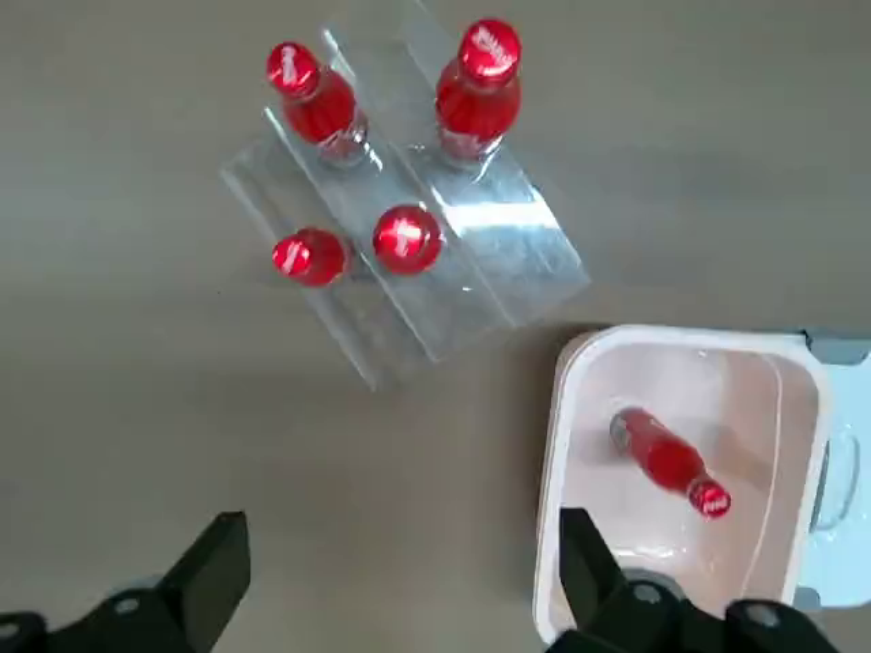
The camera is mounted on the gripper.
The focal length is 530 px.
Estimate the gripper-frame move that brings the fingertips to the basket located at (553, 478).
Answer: 11.1 cm to the right, then 11.5 cm down, then 30.3 cm forward.
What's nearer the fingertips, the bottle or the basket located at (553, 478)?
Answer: The basket.
